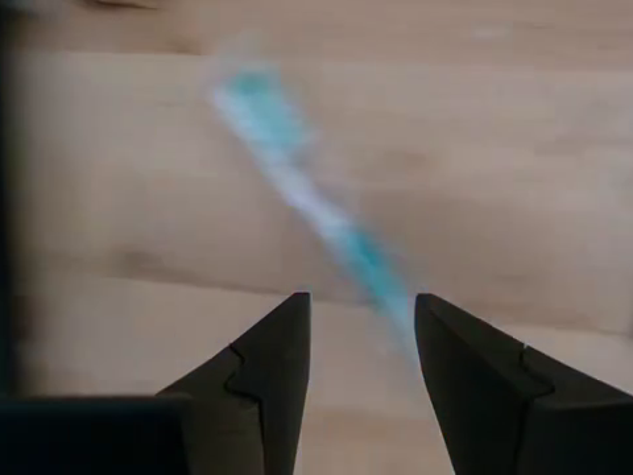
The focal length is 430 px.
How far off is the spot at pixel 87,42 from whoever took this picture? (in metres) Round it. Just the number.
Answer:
0.17
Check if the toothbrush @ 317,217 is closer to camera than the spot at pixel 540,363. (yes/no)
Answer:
no
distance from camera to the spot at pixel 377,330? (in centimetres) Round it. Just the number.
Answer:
17
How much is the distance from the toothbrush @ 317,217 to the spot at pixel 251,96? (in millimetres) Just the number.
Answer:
53
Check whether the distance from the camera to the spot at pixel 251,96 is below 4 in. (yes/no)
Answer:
no
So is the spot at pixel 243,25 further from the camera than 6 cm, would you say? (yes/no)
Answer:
yes
